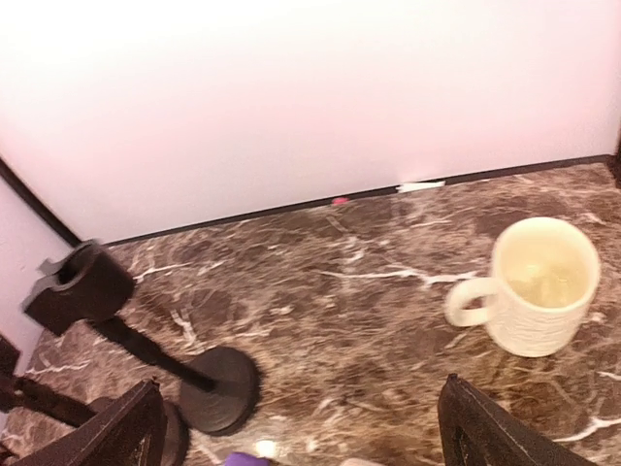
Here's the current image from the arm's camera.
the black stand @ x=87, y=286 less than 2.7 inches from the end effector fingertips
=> no
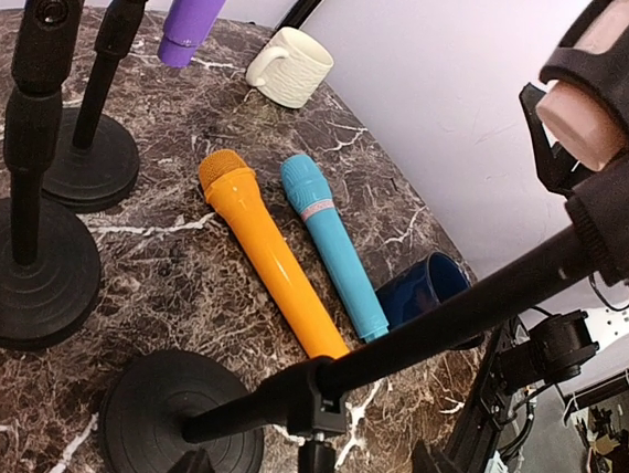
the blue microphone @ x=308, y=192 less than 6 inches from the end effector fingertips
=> no
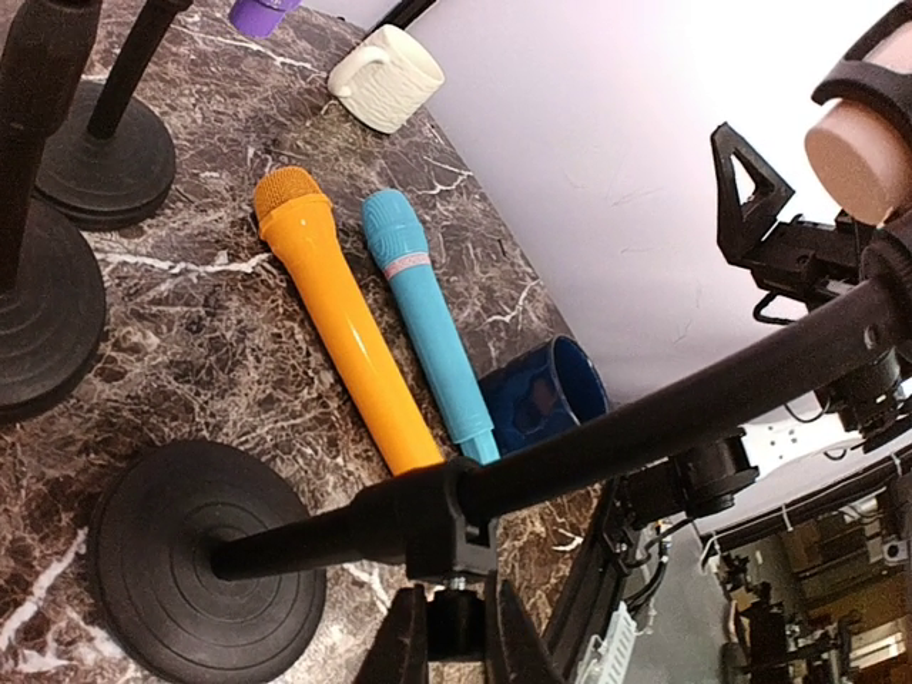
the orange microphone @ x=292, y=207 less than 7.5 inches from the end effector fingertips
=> no
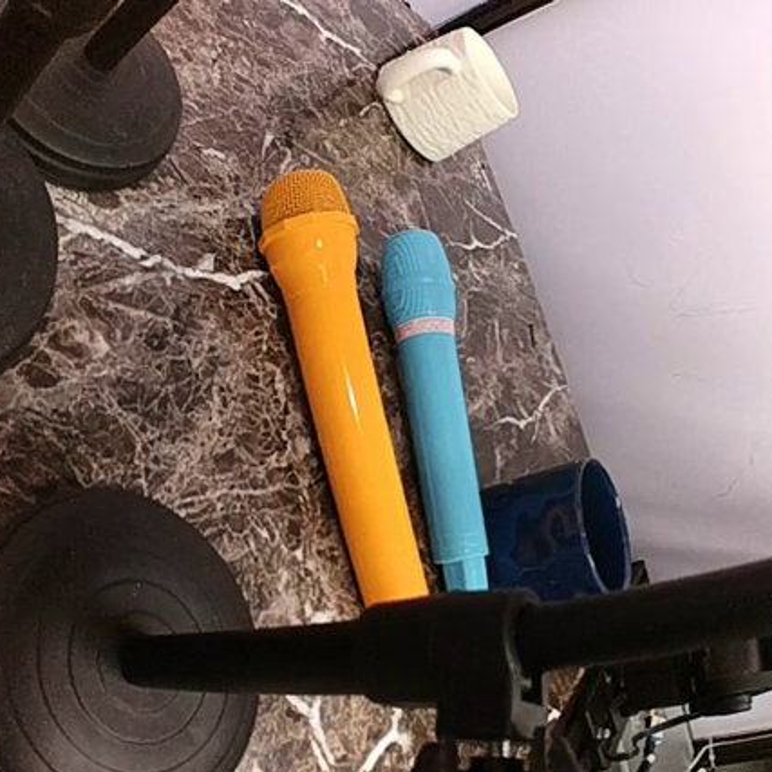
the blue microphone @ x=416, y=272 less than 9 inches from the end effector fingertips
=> no
